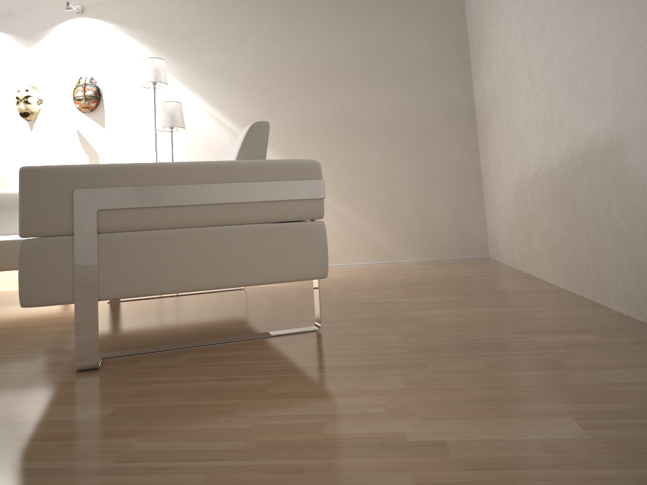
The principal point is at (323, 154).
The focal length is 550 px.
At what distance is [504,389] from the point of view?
1151 mm

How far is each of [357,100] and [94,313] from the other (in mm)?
3264

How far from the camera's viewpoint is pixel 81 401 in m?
1.25

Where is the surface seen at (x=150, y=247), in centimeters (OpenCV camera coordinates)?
(-51, 27, 162)

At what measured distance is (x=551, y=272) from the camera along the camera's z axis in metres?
2.64

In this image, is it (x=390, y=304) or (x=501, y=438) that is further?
(x=390, y=304)

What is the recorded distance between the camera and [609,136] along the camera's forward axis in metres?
1.85

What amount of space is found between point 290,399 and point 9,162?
457 centimetres

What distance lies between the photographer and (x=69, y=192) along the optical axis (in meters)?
1.57

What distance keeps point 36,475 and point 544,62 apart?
2363 mm

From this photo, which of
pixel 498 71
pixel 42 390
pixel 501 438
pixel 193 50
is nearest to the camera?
pixel 501 438

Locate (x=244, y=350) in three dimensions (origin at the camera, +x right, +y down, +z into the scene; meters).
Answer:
(-0.23, 0.59, 1.65)

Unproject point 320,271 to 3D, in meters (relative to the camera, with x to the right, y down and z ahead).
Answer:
(-0.01, 0.38, 1.77)

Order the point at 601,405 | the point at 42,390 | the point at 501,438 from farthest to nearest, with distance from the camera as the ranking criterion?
1. the point at 42,390
2. the point at 601,405
3. the point at 501,438

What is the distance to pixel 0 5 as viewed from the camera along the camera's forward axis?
5.03 m

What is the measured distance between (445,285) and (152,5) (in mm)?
3539

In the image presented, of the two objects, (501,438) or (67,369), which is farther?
(67,369)

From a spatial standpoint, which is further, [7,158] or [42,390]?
[7,158]

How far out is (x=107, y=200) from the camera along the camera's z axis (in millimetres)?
1596

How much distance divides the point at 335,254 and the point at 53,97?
2.83 metres

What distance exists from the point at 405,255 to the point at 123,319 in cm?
248

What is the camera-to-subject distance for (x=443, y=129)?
444 centimetres

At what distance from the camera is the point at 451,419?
1.00m
